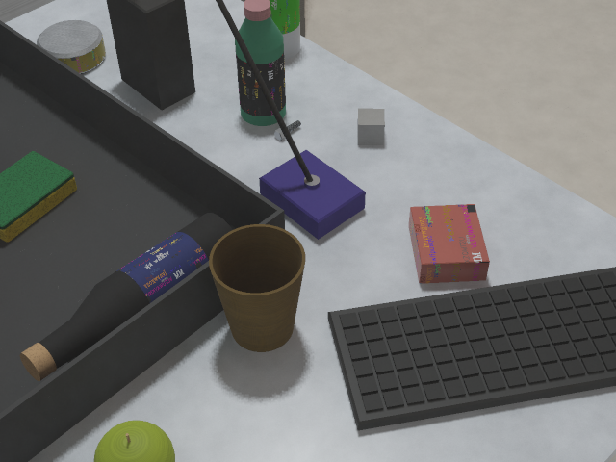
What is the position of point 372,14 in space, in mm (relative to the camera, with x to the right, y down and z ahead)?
(168, -569, 2385)

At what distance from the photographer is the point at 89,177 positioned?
104.1 centimetres

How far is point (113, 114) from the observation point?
3.426ft

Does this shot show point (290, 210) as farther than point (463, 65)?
No

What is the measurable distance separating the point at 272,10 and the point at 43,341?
54.3cm

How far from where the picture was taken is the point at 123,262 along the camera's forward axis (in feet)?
3.114

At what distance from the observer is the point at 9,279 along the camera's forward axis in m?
0.934

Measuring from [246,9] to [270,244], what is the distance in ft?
0.994

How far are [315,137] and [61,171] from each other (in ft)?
0.981

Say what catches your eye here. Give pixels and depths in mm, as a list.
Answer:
- box (448, 243): 925 mm
- bottle (267, 62): 1042 mm

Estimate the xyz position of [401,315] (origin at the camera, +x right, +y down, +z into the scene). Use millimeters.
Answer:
(91, 82, 878)

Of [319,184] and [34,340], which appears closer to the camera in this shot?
[34,340]

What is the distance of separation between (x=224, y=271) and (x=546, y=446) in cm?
33.0

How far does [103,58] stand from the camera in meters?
1.199

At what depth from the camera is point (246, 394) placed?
0.837m

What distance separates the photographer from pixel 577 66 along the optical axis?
221.6 centimetres

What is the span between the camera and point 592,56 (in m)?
2.246

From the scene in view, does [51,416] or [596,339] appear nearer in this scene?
[51,416]
